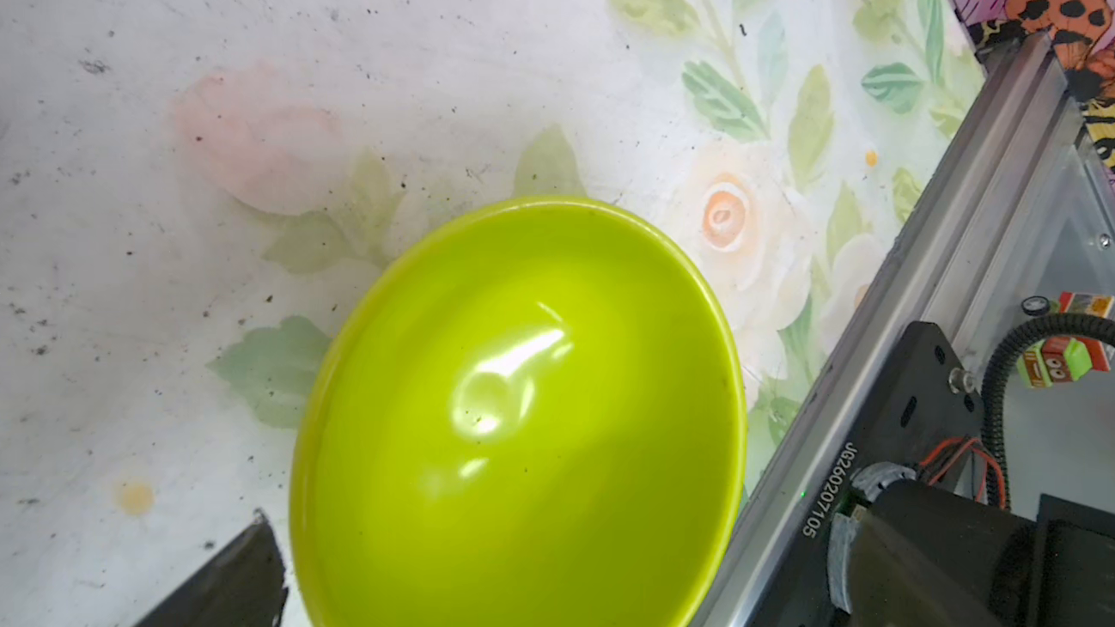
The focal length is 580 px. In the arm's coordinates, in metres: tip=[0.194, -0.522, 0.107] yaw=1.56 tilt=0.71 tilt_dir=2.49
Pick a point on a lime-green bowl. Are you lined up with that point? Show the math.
Lime-green bowl: pixel (522, 465)
Spot straight below the gripper: (434, 447)
Gap right in the picture ≈ 0.026 m
Gap up in the picture ≈ -0.007 m
Picture right, in the arm's axes = (cos(yaw), sin(yaw)) = (cos(1.56), sin(1.56)) = (0.011, 1.000)
Picture up, in the arm's axes = (-sin(yaw), cos(yaw)) = (-1.000, 0.011)
Move = gap right · picture right + gap up · picture up = 0.026 · (0.011, 1.000) + (-0.007) · (-1.000, 0.011) = (0.007, 0.026) m
Target = tip + move = (0.194, -0.522) + (0.007, 0.026) = (0.201, -0.496) m
Distance to move = √(0.007² + 0.026²) = 0.027 m
Lined up (within 0.02 m)? 0.027 ≥ 0.02, so no
